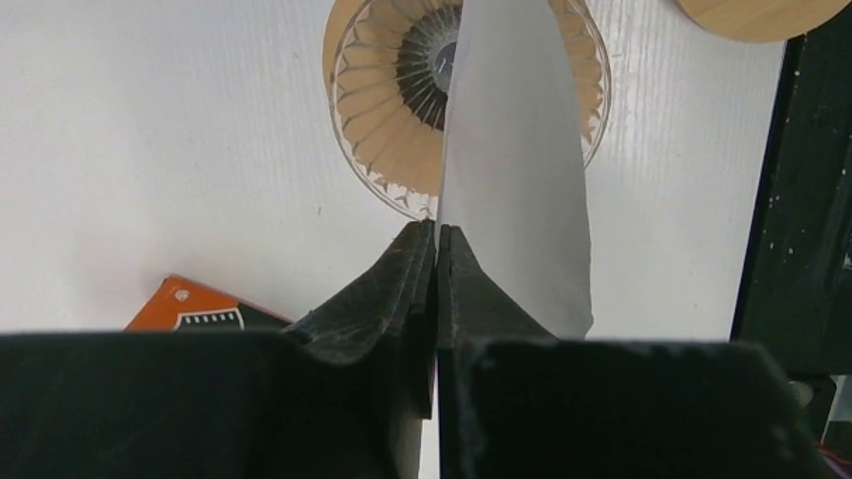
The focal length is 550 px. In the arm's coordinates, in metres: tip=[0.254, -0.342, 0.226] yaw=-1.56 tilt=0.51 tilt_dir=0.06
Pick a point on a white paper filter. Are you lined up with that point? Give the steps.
White paper filter: at (514, 175)
Going straight down, the gripper lands at: (463, 71)
Error right in the picture ~ 0.019 m
Error up in the picture ~ 0.018 m (as if seen from straight overhead; perspective puts the point's pixel below the landing spot)
Picture right, in the arm's axes = (cos(yaw), sin(yaw)) = (cos(-1.56), sin(-1.56)) = (0.011, -1.000)
Picture up, in the arm's axes = (-sin(yaw), cos(yaw)) = (1.000, 0.011)
Move = error right * picture right + error up * picture up = 0.019 * (0.011, -1.000) + 0.018 * (1.000, 0.011) = (0.018, -0.019) m
Goal = tip + move = (0.254, -0.342) + (0.018, -0.019) = (0.272, -0.361) m
Length of the move = sqrt(0.018**2 + (-0.019)**2) = 0.026 m
Lined up (within 0.02 m)? 0.026 >= 0.02, so no
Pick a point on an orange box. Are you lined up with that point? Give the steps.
Orange box: at (183, 305)
Going straight down, the gripper lands at: (463, 71)
Error right in the picture ~ -0.195 m
Error up in the picture ~ -0.162 m
Picture right, in the arm's axes = (cos(yaw), sin(yaw)) = (cos(-1.56), sin(-1.56)) = (0.011, -1.000)
Picture up, in the arm's axes = (-sin(yaw), cos(yaw)) = (1.000, 0.011)
Move = error right * picture right + error up * picture up = -0.195 * (0.011, -1.000) + (-0.162) * (1.000, 0.011) = (-0.164, 0.193) m
Goal = tip + move = (0.254, -0.342) + (-0.164, 0.193) = (0.090, -0.149) m
Length of the move = sqrt((-0.164)**2 + 0.193**2) = 0.253 m
Lined up (within 0.02 m)? 0.253 >= 0.02, so no
